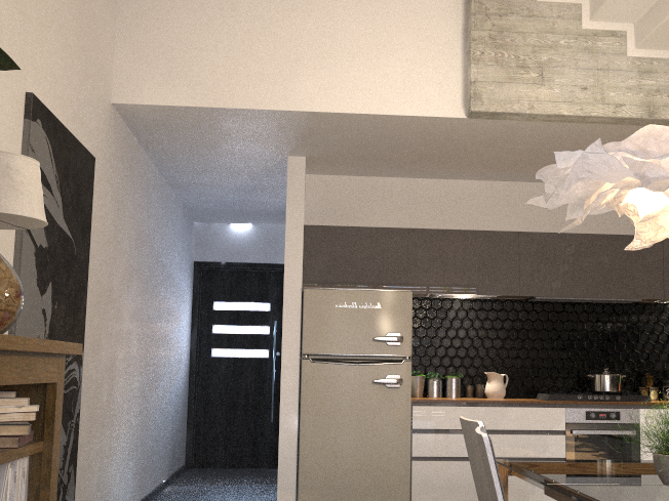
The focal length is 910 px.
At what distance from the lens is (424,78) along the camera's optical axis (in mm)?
5854

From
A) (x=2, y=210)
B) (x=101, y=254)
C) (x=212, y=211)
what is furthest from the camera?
(x=212, y=211)

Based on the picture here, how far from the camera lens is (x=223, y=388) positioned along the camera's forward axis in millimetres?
10240

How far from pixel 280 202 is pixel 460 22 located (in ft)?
11.5

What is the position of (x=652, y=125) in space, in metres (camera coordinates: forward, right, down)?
(3.02, 1.07, -0.42)

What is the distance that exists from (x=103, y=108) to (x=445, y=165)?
2814 mm

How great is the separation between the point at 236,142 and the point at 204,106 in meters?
0.91

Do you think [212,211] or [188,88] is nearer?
[188,88]

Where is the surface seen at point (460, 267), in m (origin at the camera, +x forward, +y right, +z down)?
(7.25, 1.01, 0.14)

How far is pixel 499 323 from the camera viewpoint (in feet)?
24.8

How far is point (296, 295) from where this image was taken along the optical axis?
22.6ft

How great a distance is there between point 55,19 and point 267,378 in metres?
6.37

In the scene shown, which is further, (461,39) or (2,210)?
(461,39)

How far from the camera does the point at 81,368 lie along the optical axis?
5053mm

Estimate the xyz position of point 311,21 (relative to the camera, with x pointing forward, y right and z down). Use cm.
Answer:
(588, -15, -148)

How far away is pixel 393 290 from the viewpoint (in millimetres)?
6842

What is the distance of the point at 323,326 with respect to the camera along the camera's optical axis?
22.3 feet

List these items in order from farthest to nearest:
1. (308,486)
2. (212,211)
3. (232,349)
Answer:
(232,349) → (212,211) → (308,486)

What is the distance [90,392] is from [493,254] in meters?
3.37

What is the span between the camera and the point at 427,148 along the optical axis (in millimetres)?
6646

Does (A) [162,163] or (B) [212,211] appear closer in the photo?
(A) [162,163]

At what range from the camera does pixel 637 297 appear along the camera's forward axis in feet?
23.9

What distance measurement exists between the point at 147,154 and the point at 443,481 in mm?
3368
